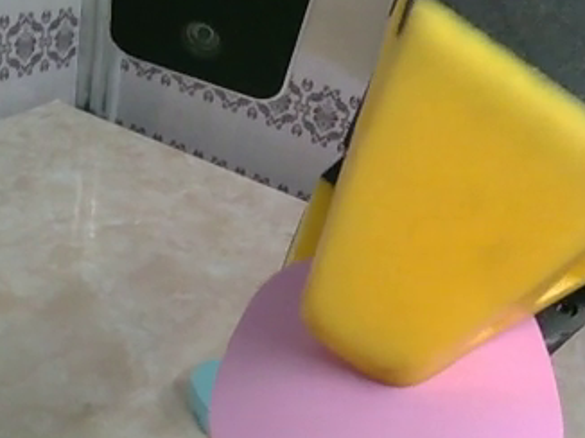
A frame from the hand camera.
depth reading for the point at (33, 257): 0.59 meters
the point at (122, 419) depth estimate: 0.45 meters
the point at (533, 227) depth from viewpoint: 0.06 meters
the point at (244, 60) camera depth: 0.16 meters
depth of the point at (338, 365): 0.08 meters
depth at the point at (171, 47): 0.16 meters
